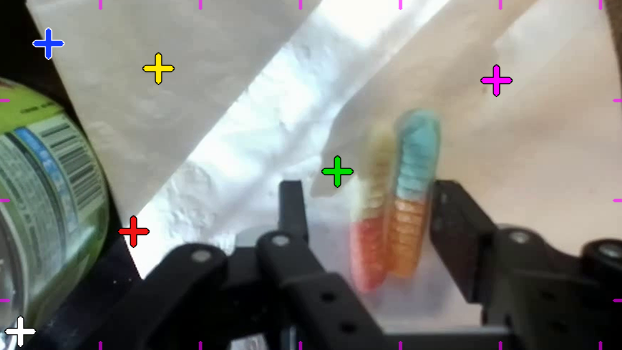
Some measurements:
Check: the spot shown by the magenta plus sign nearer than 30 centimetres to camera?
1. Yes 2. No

1

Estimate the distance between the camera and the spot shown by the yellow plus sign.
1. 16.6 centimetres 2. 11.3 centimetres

1

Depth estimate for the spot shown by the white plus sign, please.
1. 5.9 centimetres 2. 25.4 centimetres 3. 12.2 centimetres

3

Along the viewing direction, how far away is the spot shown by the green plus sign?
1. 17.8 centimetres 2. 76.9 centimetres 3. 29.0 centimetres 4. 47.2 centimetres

1

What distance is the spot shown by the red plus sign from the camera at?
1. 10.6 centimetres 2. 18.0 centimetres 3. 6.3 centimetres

2

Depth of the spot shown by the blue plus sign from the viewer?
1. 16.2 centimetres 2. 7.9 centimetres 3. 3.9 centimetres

1

